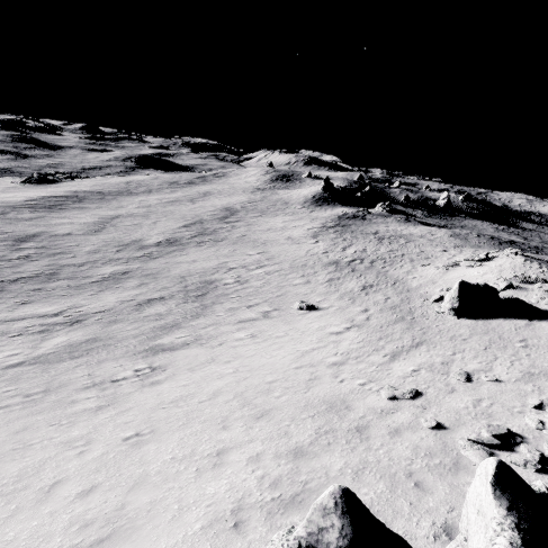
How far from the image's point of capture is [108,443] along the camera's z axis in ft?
36.5

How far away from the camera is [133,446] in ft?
35.6

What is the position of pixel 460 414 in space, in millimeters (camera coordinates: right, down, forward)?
(5986, 4514, 10858)

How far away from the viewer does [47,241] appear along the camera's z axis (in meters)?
44.3

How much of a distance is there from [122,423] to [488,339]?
17.2m

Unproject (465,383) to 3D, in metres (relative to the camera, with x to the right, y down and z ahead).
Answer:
(7.37, 4.22, 13.11)

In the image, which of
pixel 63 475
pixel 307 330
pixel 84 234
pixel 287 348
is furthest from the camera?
pixel 84 234

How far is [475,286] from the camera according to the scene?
20.9m

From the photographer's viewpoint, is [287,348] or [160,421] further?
[287,348]

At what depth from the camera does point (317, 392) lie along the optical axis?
44.1 ft

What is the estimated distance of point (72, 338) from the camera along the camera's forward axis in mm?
22319

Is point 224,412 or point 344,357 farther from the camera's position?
point 344,357

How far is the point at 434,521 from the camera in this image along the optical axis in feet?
22.2

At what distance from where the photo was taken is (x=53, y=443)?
1142 cm

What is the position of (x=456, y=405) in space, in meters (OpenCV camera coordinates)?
(6.16, 4.45, 11.47)

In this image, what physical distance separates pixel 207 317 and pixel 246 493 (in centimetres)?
1753

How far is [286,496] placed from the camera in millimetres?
7963

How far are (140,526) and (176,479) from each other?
57.4 inches

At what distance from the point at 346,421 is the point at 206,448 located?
14.3 feet

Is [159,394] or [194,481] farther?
[159,394]

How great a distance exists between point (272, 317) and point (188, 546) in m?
17.7

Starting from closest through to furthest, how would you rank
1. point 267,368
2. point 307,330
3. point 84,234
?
point 267,368 → point 307,330 → point 84,234

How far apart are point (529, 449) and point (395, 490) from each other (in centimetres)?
382
